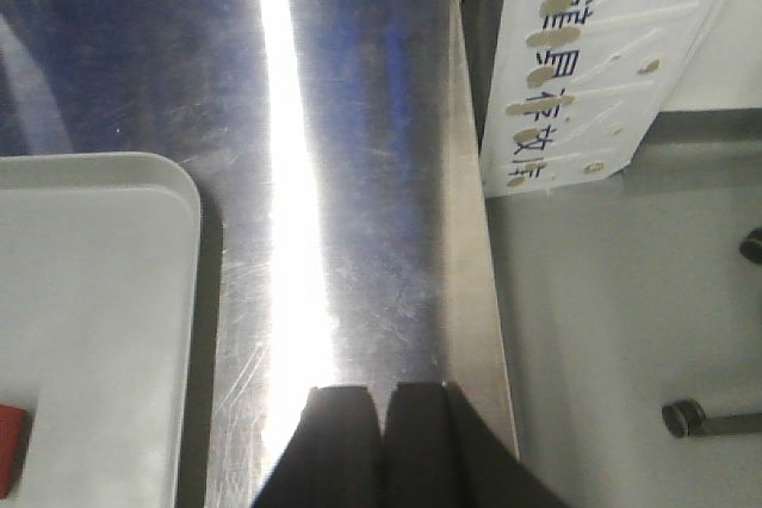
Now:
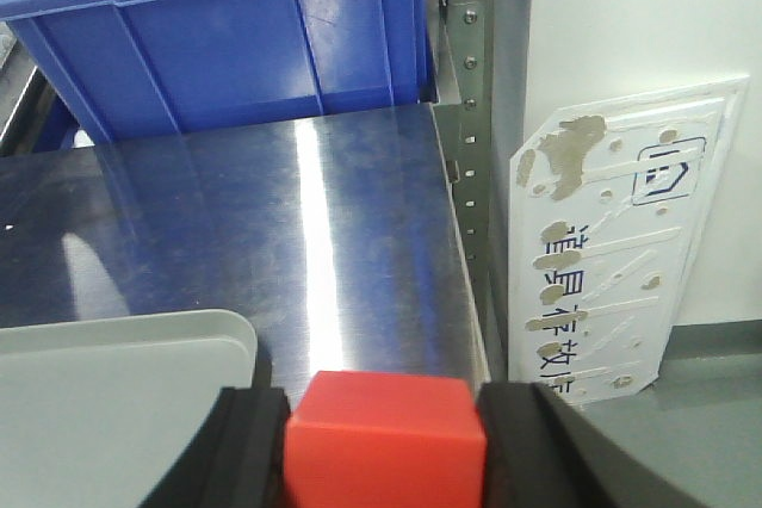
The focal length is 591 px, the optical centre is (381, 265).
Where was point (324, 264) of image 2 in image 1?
[285, 82]
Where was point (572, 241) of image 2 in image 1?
[575, 15]
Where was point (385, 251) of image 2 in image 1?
[365, 68]
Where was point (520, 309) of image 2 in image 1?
[503, 92]
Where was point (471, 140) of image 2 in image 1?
out of view
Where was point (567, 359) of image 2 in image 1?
[542, 145]
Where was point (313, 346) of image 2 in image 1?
[274, 203]
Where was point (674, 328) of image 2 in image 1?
[659, 114]
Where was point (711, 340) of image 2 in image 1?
[692, 127]
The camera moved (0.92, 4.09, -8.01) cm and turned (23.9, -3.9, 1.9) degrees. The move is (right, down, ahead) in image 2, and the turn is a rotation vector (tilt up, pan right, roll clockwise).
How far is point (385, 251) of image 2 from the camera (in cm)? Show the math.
Match in image 1: (365, 68)
Lens distortion: small
Corrected for the turn = (365, 68) rotated by (-23.9, 3.9, -1.9) degrees = (403, 322)
Parallax in y = 322 − 251 = 71 px
Pixels from centre = 322 − 265 = 57 px
Depth = (focal length × move down − pixels from centre × move ahead) / parallax = (591 × 4.09 − 57 × (-8.01)) / 71 = (2417.19 − (-456.57)) / 71 = 2873.76 / 71 = 40.5 cm
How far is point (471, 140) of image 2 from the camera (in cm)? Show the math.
Match in image 1: out of view, so can't triangulate
Depth by eye ≈ 70.8 cm
